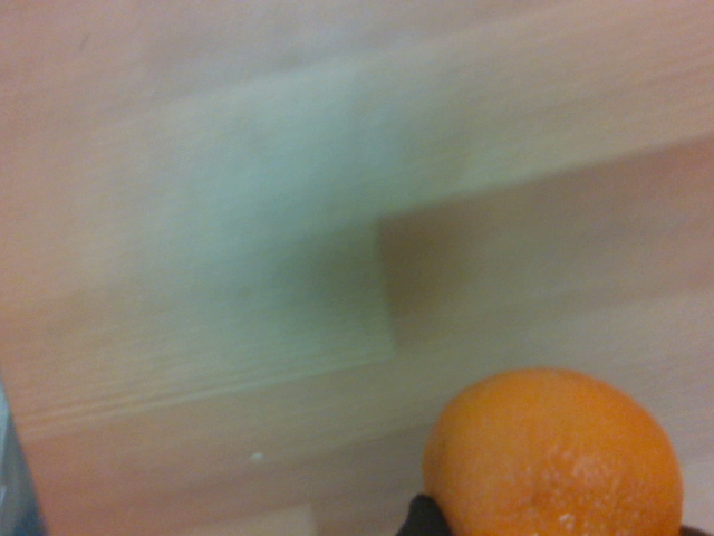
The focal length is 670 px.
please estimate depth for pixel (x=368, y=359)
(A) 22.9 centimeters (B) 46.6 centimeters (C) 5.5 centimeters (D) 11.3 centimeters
(A) 22.9 centimeters
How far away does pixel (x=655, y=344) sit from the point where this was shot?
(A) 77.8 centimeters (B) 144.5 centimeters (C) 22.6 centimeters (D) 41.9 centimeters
(C) 22.6 centimeters
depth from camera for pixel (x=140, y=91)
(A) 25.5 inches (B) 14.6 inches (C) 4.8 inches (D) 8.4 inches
(D) 8.4 inches
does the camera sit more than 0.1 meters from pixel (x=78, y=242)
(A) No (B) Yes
(B) Yes
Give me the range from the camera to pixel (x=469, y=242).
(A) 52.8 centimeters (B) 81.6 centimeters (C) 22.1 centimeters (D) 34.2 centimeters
(C) 22.1 centimeters
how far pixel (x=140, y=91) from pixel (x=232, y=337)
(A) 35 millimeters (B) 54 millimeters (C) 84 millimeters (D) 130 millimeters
(C) 84 millimeters
